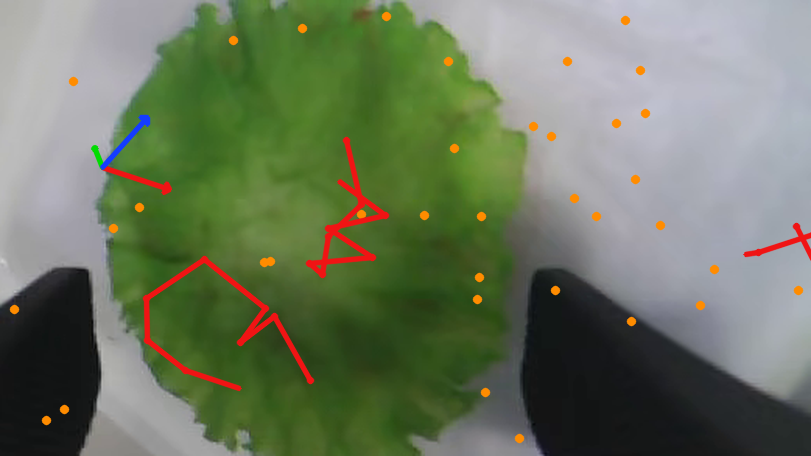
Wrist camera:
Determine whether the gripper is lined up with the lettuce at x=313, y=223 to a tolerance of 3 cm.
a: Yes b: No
a
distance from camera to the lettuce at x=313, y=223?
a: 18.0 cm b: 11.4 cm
a
